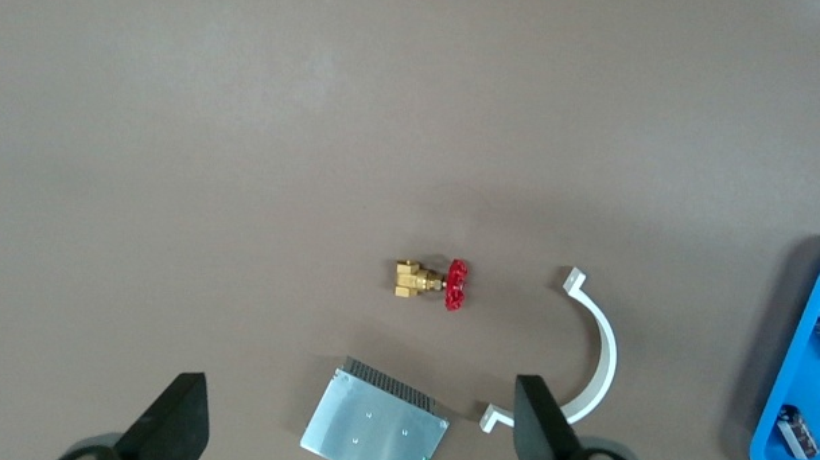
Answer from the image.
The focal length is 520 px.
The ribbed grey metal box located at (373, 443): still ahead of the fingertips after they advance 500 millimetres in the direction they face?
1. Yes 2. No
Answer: 2
